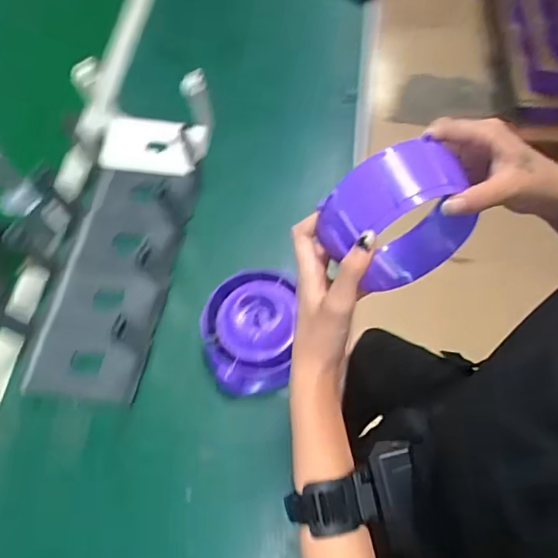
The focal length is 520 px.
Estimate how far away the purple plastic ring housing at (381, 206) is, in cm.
42.1
